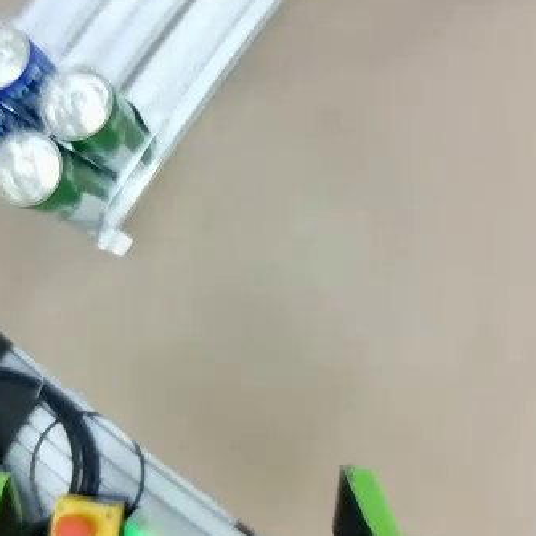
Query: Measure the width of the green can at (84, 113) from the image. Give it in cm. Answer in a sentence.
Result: It measures about 4.5 centimetres.
